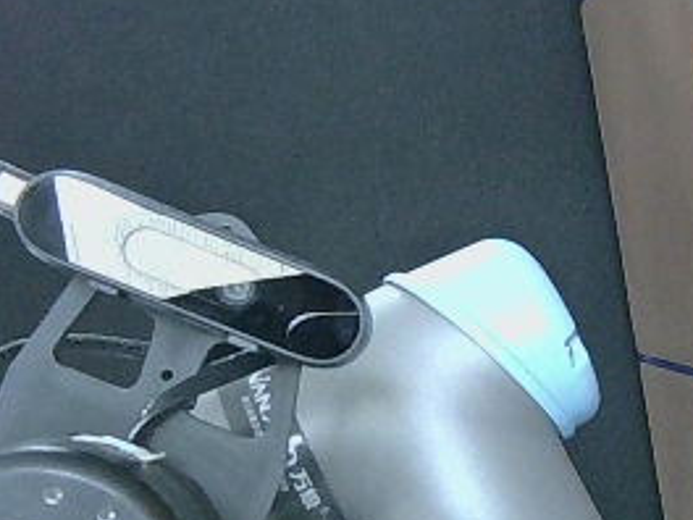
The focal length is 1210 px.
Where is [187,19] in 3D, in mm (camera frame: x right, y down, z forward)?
(-171, -262, 1381)

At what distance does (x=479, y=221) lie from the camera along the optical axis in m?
1.380

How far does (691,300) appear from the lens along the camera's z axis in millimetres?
1100

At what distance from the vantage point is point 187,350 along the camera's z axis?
1.074 feet

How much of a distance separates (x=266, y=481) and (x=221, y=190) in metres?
1.075

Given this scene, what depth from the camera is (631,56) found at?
1.174 meters

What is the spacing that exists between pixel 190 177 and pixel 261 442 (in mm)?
1079

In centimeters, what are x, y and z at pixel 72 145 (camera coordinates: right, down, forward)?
(-29.8, -12.3, 138.6)

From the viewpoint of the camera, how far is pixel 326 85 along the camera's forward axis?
4.529 ft

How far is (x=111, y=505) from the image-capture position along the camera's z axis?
30.2cm

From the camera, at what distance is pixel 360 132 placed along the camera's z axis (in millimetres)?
1381

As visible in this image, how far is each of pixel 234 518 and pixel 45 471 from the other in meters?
0.050

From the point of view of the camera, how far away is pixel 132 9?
4.533ft

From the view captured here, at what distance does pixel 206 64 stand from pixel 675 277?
57.5 centimetres

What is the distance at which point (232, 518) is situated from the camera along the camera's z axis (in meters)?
0.323

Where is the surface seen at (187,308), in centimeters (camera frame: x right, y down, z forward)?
(-4.1, 1.3, 32.4)
